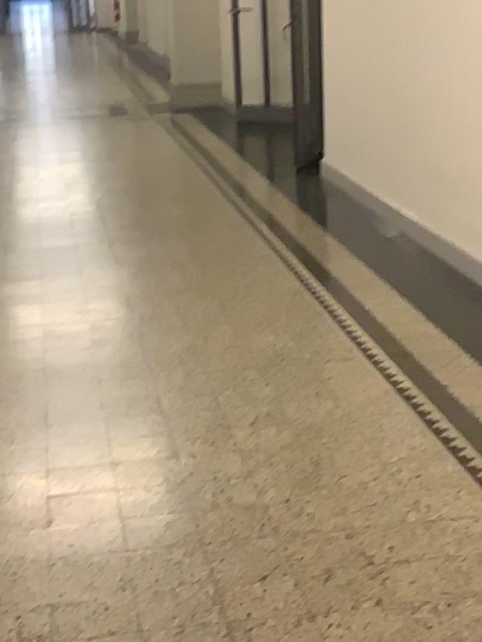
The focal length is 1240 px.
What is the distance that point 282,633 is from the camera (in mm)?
2856

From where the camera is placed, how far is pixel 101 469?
377cm

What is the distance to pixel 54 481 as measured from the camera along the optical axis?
3697mm

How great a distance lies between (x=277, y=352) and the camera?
4.74 meters

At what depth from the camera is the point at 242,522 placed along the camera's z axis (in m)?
3.41
